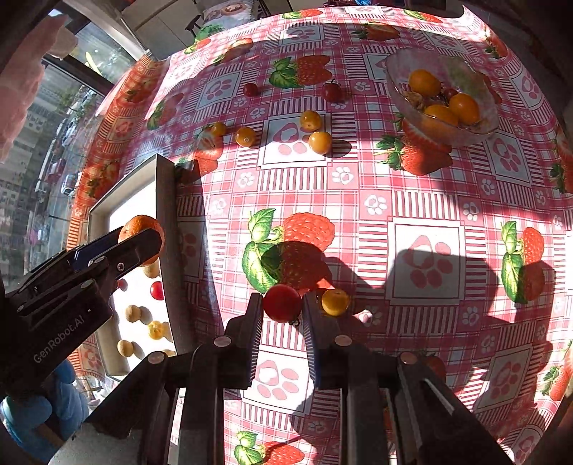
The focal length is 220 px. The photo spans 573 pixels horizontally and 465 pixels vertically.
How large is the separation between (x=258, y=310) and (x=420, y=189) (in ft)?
0.56

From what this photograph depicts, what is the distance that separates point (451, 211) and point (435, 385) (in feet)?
0.55

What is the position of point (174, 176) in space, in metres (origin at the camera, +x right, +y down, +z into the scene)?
(-0.140, -0.090, 0.257)

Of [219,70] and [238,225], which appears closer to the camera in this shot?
[238,225]

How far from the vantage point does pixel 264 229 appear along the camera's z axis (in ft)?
0.68

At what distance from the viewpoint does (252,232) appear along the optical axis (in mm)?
211

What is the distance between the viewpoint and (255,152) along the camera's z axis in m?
0.23

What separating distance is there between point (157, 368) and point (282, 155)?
0.21 m

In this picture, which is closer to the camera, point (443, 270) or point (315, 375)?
point (315, 375)

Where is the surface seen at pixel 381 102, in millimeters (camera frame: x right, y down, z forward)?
(111, -156, 187)

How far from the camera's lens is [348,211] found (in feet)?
0.60

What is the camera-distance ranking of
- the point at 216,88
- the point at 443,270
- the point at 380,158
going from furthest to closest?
the point at 216,88, the point at 380,158, the point at 443,270

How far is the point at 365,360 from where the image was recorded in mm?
63

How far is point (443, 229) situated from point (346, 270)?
97 mm

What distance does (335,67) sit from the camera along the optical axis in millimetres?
211

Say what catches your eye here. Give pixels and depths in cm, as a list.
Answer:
- checked bench (357,232): 17.9 cm

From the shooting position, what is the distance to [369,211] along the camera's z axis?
0.18 m

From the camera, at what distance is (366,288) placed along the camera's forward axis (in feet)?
0.56
